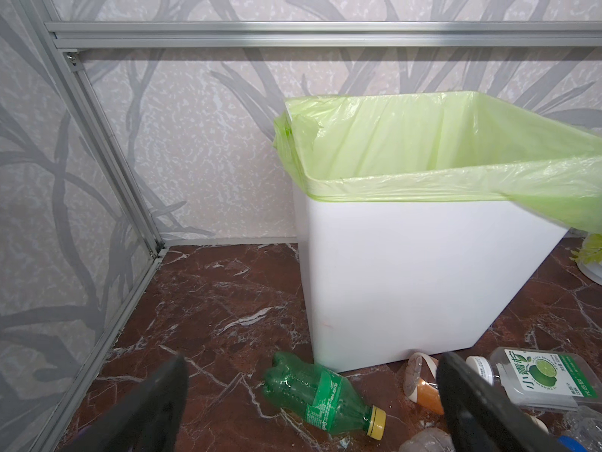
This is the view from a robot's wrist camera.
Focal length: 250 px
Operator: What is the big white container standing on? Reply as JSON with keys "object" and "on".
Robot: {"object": "white container", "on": "floor"}
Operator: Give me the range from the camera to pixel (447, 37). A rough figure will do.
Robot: 0.38m
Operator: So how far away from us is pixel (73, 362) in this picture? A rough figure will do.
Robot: 0.45m
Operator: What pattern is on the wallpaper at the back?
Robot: grey tree branches
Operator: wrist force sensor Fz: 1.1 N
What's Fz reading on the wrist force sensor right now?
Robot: Fz is reading 1.1 N.
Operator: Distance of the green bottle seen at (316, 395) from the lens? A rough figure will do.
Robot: 0.31m
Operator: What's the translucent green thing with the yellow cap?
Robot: It's a plastic bottle.
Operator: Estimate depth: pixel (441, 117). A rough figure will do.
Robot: 0.37m
